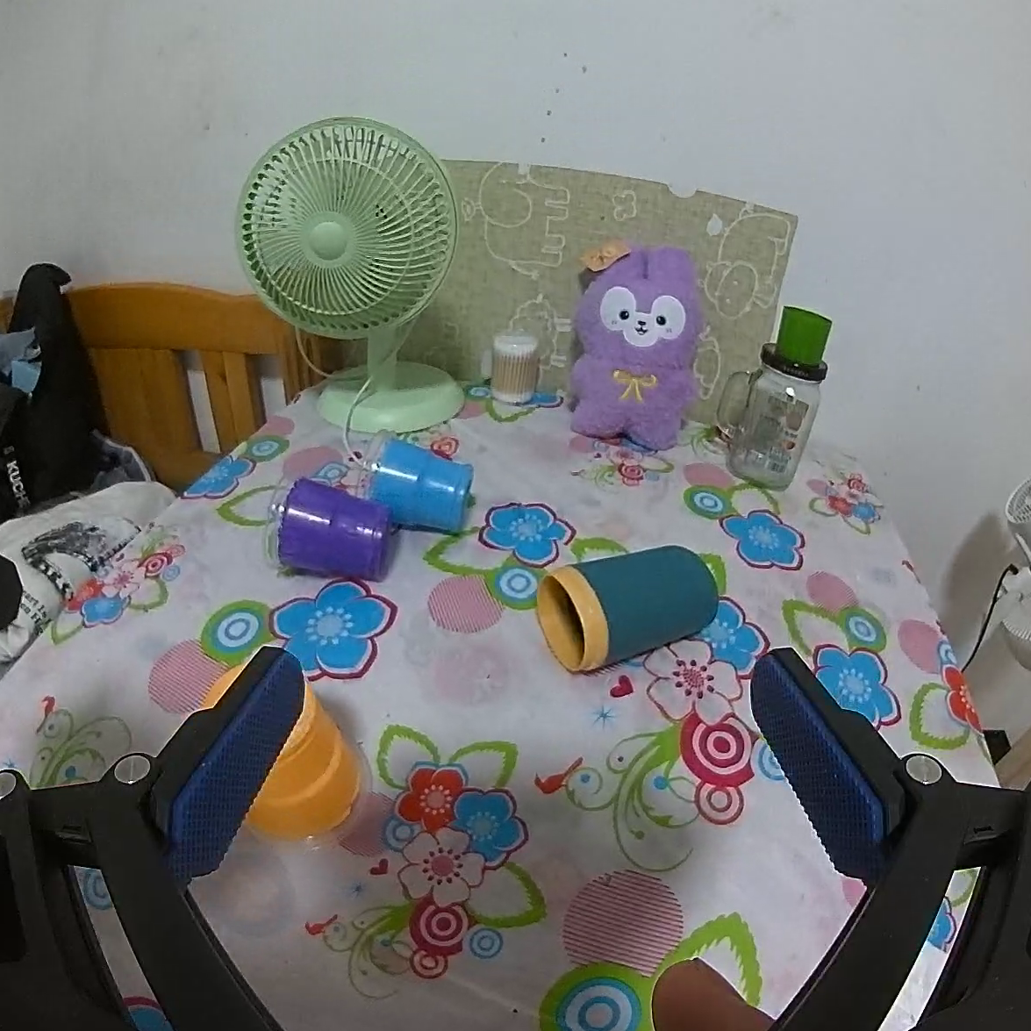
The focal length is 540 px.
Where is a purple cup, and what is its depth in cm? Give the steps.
Pixel: (322, 529)
Edge pixels: (324, 574), (338, 489)
Apparent span = √((338 − 324)² + (574 − 489)²) = 86 px
Real span ≈ 5.9 cm
Depth = focal length × real span / apparent span = 540 × 5.9 / 86 = 37.0 cm
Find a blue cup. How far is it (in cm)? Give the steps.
Pixel: (425, 490)
Edge pixels: (364, 466), (465, 507)
Apparent span = √((465 − 364)² + (507 − 466)²) = 109 px
Real span ≈ 8.2 cm
Depth = focal length × real span / apparent span = 540 × 8.2 / 109 = 40.6 cm
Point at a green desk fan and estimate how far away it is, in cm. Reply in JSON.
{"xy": [347, 217], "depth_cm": 39.5}
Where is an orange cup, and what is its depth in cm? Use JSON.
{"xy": [308, 791], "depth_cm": 20.2}
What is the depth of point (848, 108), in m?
0.41
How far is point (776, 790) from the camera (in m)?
0.25
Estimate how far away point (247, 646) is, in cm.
31.1
